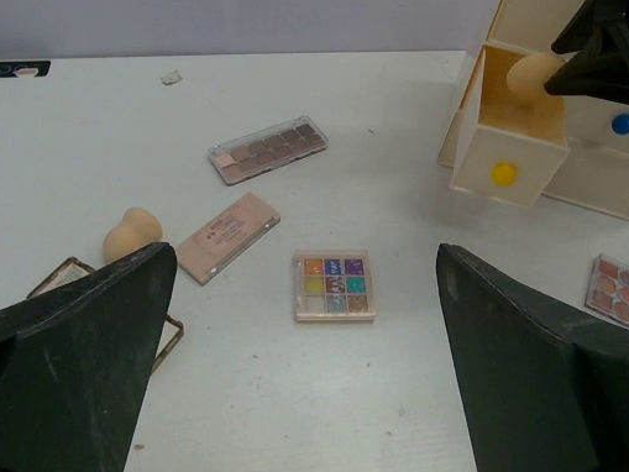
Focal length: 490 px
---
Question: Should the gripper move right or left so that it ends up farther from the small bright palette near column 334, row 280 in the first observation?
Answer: Left.

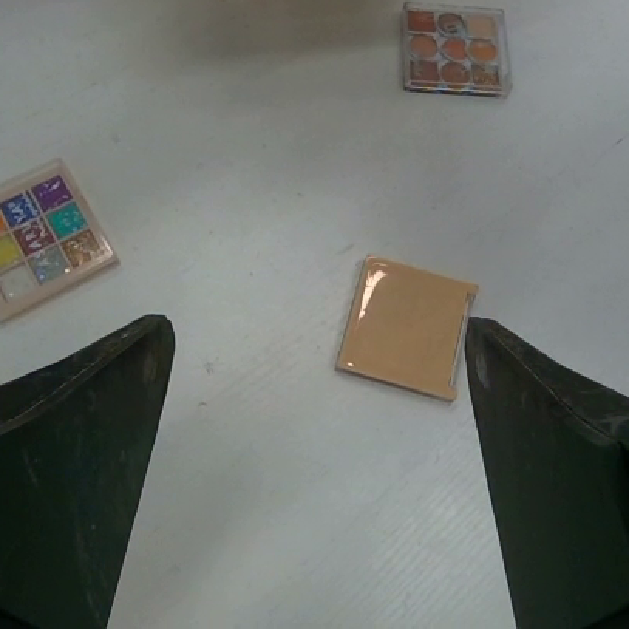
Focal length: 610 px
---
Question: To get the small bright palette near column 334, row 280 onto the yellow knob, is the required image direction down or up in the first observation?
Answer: Up.

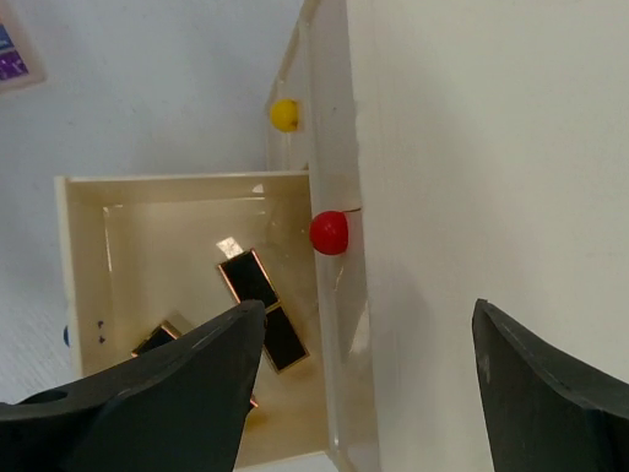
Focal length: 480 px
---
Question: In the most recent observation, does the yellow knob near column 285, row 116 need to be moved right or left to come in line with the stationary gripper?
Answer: Right.

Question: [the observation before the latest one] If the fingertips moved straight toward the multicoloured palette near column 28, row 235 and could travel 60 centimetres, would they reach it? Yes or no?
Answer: Yes.

